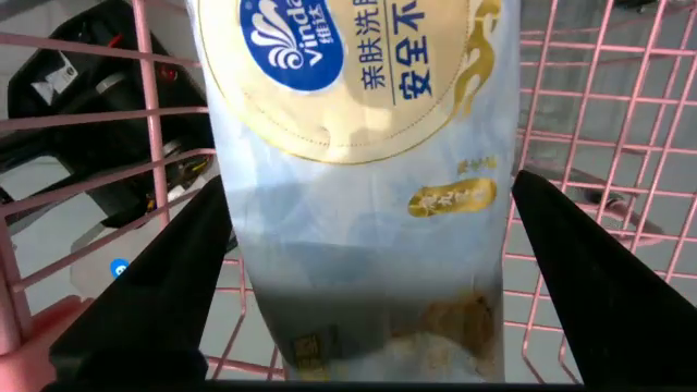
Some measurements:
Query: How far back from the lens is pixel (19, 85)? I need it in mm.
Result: 676 millimetres.
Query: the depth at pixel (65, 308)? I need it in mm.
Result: 117 millimetres.
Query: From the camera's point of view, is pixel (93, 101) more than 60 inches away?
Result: No.
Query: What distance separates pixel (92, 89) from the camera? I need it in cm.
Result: 66.8 centimetres.
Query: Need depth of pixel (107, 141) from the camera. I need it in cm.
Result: 66.7 centimetres.
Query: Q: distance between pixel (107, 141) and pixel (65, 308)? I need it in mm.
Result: 669 millimetres.
